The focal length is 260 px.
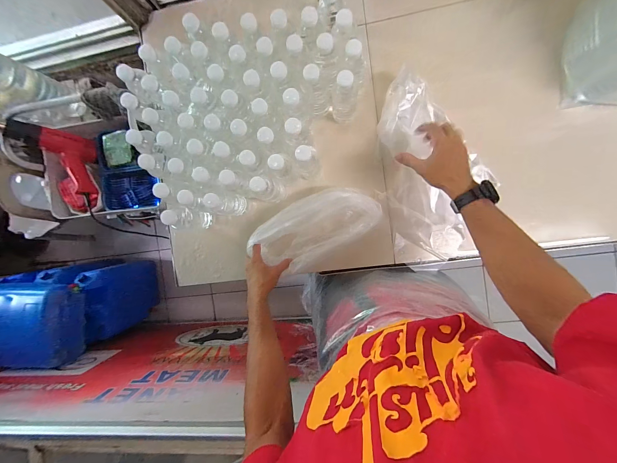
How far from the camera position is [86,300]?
1.212 m

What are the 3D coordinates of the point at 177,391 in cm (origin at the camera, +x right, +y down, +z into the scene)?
(-41.9, 51.4, 84.0)

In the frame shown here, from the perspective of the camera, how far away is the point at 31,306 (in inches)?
41.93

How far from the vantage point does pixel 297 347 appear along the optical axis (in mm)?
1140

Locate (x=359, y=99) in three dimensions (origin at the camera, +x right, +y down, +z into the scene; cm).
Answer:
(12.7, -32.3, 63.9)

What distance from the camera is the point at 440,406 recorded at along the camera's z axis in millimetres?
235

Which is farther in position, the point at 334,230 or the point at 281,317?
the point at 281,317

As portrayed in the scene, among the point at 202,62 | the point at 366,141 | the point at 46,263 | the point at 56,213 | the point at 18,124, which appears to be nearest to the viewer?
the point at 202,62

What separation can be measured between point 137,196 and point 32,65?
1.432 ft

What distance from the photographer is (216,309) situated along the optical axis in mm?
1595

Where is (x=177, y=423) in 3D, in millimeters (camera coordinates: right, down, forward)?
(-373, 547, 745)

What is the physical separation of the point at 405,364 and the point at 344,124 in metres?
0.549

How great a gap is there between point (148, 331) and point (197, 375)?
59.5cm

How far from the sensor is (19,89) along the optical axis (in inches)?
28.80

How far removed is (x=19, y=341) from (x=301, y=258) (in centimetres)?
126.1

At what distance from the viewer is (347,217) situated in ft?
1.960

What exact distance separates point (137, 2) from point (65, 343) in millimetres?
1305

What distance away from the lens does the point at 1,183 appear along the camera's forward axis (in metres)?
0.940

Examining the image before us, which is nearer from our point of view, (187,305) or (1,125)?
(1,125)

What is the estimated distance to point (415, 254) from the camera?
25.59 inches

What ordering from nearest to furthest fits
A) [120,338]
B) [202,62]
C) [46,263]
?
[202,62]
[120,338]
[46,263]

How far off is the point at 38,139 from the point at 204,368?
2.994ft

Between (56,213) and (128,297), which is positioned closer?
(56,213)
